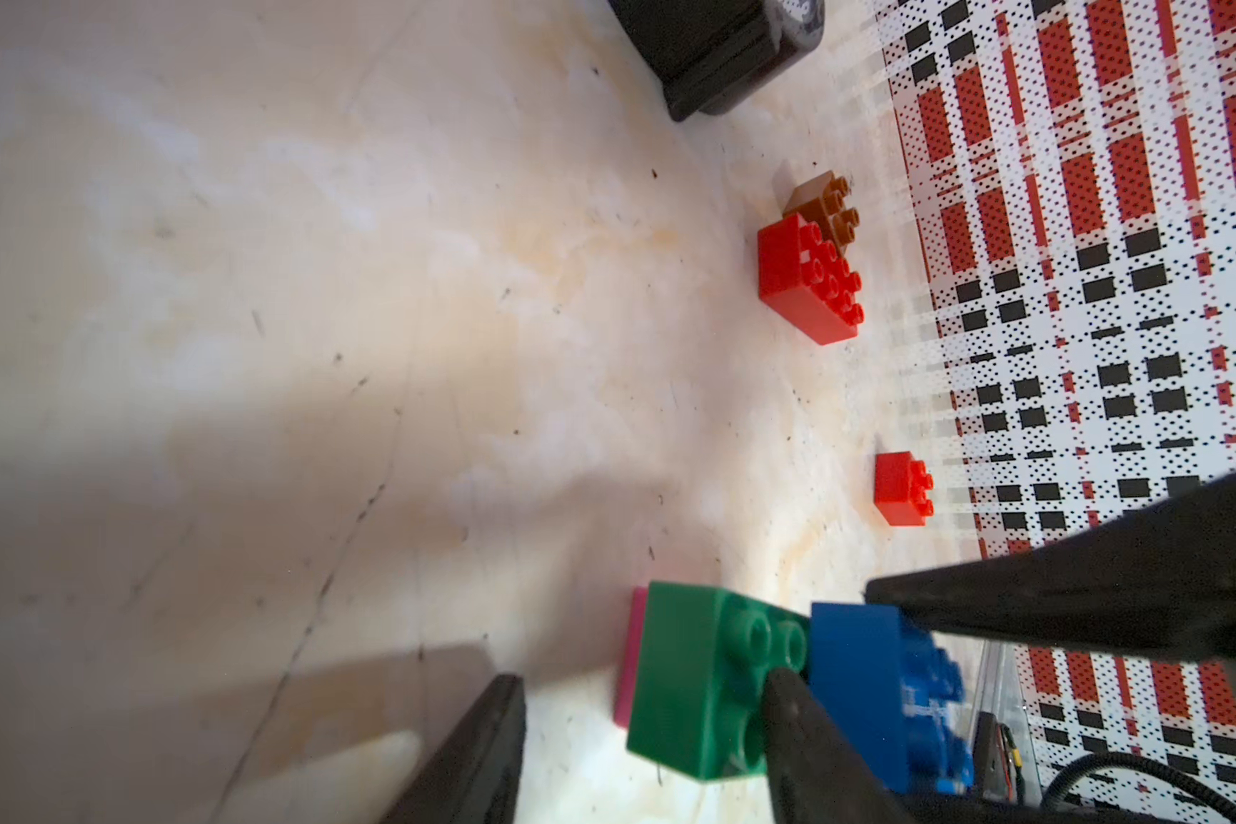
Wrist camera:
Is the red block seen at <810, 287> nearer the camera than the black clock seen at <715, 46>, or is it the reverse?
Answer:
black clock
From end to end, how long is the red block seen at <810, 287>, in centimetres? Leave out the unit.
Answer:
6.8
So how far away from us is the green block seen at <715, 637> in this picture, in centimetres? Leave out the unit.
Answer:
9.6
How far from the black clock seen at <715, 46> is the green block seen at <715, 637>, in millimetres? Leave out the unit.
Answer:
168
